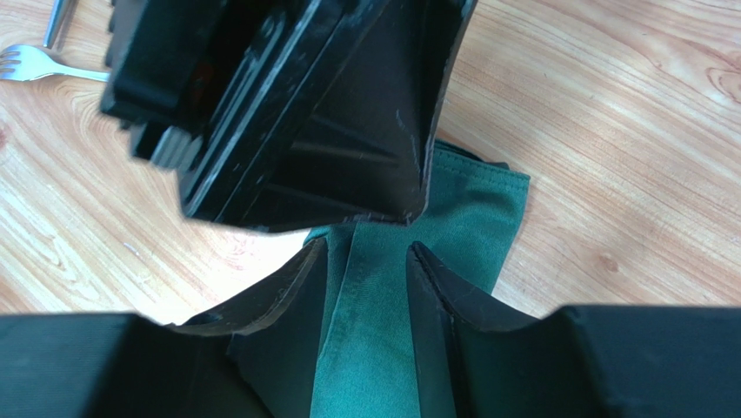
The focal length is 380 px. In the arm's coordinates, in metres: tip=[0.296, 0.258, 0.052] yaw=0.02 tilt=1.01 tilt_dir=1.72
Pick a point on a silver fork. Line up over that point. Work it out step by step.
Silver fork: at (30, 64)
Spot straight below the gripper: (376, 251)
Gap right in the image: about -0.223 m
Gap up in the image: about 0.116 m
Image right, in the arm's axes = (cos(yaw), sin(yaw)) = (cos(0.02), sin(0.02)) = (1.000, 0.020)
Image up, in the arm's axes = (-sin(yaw), cos(yaw)) = (-0.020, 1.000)
Move = gap right * image right + gap up * image up = -0.223 * (1.000, 0.020) + 0.116 * (-0.020, 1.000) = (-0.225, 0.112) m
Goal = tip + move = (0.296, 0.258) + (-0.225, 0.112) = (0.071, 0.370) m
Distance to move = sqrt((-0.225)^2 + 0.112^2) = 0.251 m
Lined up before moving (within 0.02 m)? 0.251 >= 0.02, so no
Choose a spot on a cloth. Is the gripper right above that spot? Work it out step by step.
Cloth: at (466, 225)
Spot straight below the gripper: (376, 251)
Gap right in the image: about 0.041 m
Gap up in the image: about 0.011 m
Image right, in the arm's axes = (cos(yaw), sin(yaw)) = (cos(0.02), sin(0.02)) = (1.000, 0.020)
Image up, in the arm's axes = (-sin(yaw), cos(yaw)) = (-0.020, 1.000)
Move = gap right * image right + gap up * image up = 0.041 * (1.000, 0.020) + 0.011 * (-0.020, 1.000) = (0.041, 0.012) m
Goal = tip + move = (0.296, 0.258) + (0.041, 0.012) = (0.337, 0.270) m
Distance to move = sqrt(0.041^2 + 0.012^2) = 0.043 m
Lined up (within 0.02 m)? 0.043 >= 0.02, so no
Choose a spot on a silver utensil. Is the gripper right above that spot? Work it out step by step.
Silver utensil: at (50, 39)
Spot straight below the gripper: (376, 251)
Gap right in the image: about -0.216 m
Gap up in the image: about 0.136 m
Image right, in the arm's axes = (cos(yaw), sin(yaw)) = (cos(0.02), sin(0.02)) = (1.000, 0.020)
Image up, in the arm's axes = (-sin(yaw), cos(yaw)) = (-0.020, 1.000)
Move = gap right * image right + gap up * image up = -0.216 * (1.000, 0.020) + 0.136 * (-0.020, 1.000) = (-0.219, 0.132) m
Goal = tip + move = (0.296, 0.258) + (-0.219, 0.132) = (0.077, 0.390) m
Distance to move = sqrt((-0.219)^2 + 0.132^2) = 0.256 m
Lined up (within 0.02 m)? 0.256 >= 0.02, so no
